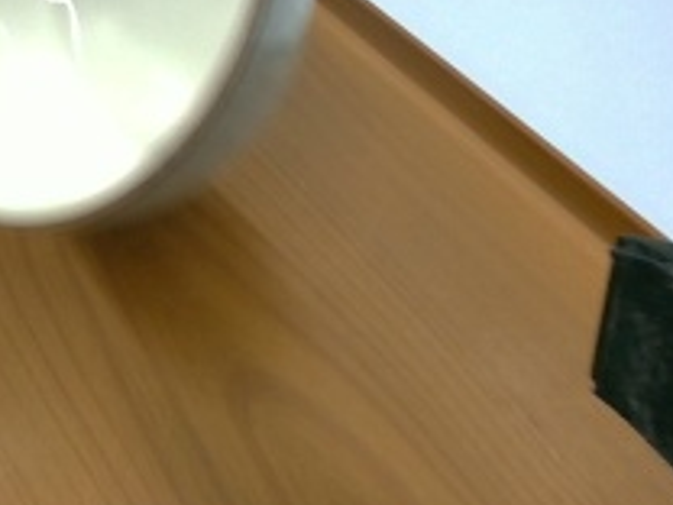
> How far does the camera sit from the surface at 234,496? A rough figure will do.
0.19 m
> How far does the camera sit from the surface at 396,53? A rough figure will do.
0.27 m
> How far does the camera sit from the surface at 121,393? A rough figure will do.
0.20 m
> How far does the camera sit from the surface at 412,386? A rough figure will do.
0.21 m
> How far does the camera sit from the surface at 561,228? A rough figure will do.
0.23 m
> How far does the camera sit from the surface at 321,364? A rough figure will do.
0.21 m
